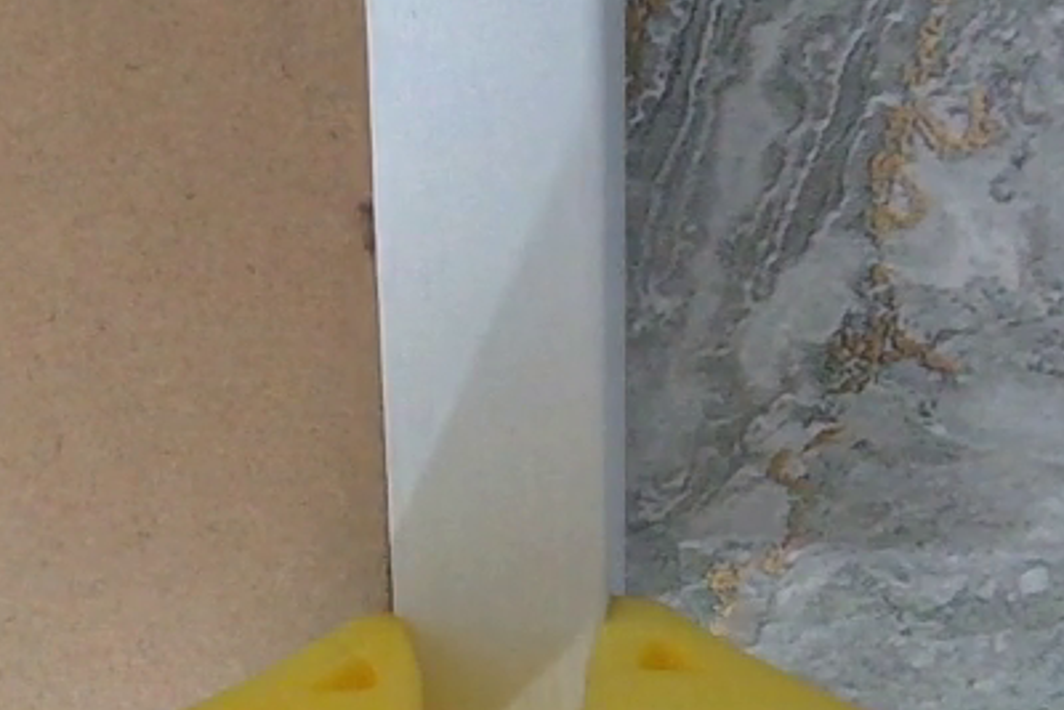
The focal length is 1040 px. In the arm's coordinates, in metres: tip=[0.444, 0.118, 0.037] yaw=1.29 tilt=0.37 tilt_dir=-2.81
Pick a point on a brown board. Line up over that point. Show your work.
Brown board: at (9, 464)
Where the gripper would land: (494, 670)
Gap right in the picture ≈ -0.063 m
Gap up in the picture ≈ 0.010 m
Picture right, in the arm's axes = (cos(yaw), sin(yaw)) = (cos(1.29), sin(1.29)) = (0.277, 0.961)
Picture up, in the arm's axes = (-sin(yaw), cos(yaw)) = (-0.961, 0.277)
Move = gap right · picture right + gap up · picture up = -0.063 · (0.277, 0.961) + 0.010 · (-0.961, 0.277) = (-0.027, -0.058) m
Goal = tip + move = (0.444, 0.118) + (-0.027, -0.058) = (0.417, 0.060) m
Length of the move = √((-0.027)² + (-0.058)²) = 0.064 m
Lined up to begin with (within 0.02 m)? 0.064 ≥ 0.02, so no
